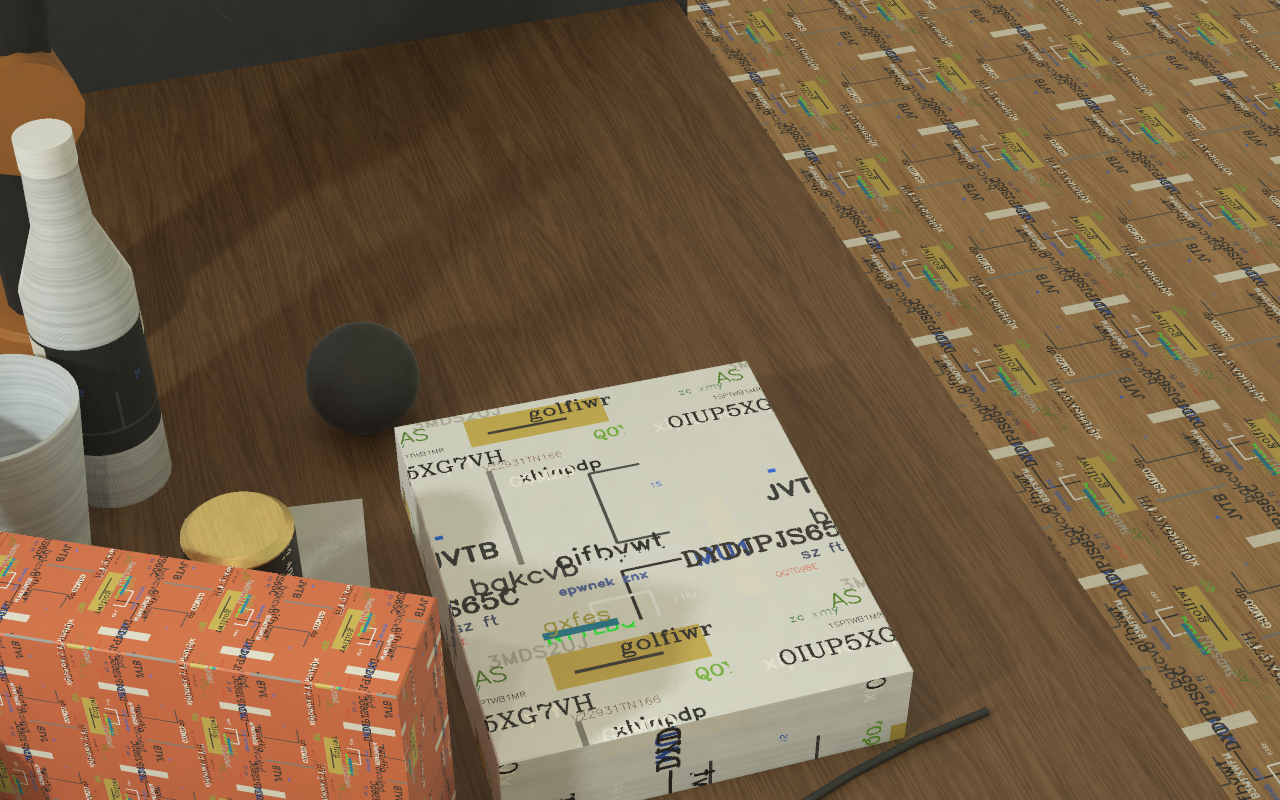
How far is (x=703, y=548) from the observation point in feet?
3.353

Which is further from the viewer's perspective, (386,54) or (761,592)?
(386,54)

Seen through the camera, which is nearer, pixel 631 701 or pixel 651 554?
pixel 631 701

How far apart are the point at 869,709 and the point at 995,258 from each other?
1.866 metres

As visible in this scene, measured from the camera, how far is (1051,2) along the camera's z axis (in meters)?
3.320

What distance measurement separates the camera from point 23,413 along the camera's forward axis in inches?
41.79

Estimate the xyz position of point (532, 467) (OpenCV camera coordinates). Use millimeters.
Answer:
(-59, 37, 1070)

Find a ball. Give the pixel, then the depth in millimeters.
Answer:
[362, 378], 1123 millimeters

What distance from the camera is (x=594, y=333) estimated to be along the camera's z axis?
4.079 feet

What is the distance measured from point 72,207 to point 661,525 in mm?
346

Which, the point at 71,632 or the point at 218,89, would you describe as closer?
the point at 71,632

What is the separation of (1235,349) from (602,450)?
1.727m

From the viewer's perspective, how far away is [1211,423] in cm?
248.9

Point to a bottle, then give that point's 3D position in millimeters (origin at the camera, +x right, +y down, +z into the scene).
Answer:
[89, 321], at (-290, -41, 1036)

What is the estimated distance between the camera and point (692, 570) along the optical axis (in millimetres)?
1010

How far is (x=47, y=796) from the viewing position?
35.79 inches

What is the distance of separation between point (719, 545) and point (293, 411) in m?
0.306

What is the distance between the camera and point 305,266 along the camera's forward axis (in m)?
1.298

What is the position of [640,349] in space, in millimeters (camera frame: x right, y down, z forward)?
(0, -32, 1231)
